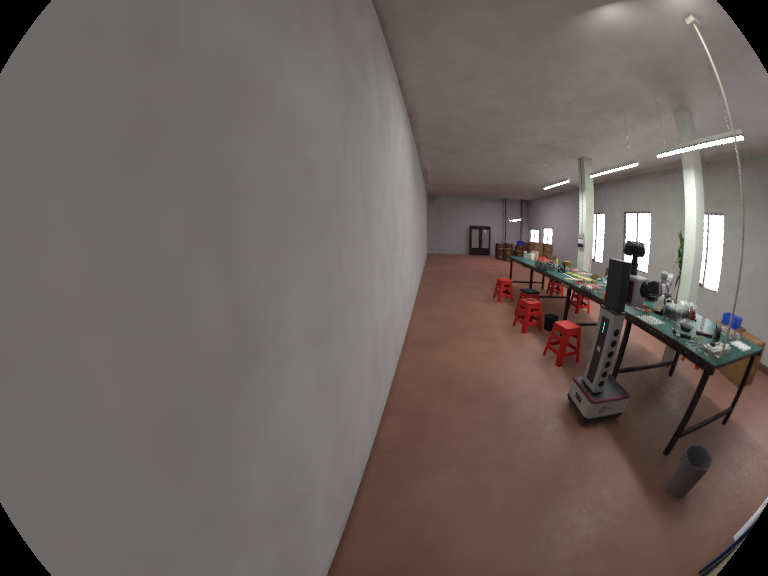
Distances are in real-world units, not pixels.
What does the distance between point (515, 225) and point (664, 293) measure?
12666 mm

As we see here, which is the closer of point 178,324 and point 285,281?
point 178,324

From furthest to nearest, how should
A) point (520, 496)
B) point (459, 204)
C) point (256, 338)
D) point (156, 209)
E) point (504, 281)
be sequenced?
point (459, 204), point (504, 281), point (520, 496), point (256, 338), point (156, 209)

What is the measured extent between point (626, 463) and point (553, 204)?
10657 millimetres

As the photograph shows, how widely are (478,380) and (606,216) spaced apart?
269.38 inches

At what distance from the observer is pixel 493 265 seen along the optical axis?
9312 mm

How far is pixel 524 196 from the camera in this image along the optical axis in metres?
10.705

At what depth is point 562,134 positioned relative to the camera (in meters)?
3.057

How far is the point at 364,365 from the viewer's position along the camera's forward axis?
130.0 centimetres

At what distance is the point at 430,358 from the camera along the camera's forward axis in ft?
8.884

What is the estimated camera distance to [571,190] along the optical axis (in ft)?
23.924

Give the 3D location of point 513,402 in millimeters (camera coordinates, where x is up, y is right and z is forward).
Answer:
(-936, 1058, 1851)

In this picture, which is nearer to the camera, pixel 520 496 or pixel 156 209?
pixel 156 209

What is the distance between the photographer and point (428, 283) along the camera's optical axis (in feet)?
20.834

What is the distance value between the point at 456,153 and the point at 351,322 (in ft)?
17.372

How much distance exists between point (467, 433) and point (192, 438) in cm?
174.8

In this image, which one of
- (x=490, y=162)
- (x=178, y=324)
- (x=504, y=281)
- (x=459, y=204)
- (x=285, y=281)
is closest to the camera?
(x=178, y=324)

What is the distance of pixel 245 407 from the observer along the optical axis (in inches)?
16.31

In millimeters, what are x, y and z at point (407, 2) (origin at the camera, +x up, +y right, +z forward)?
(1943, 160, 1041)

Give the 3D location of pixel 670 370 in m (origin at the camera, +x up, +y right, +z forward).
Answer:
(-0.905, 3.141, 1.565)

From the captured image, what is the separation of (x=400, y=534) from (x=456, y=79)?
12.030 feet

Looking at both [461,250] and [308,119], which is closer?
[308,119]

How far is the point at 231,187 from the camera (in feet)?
1.219
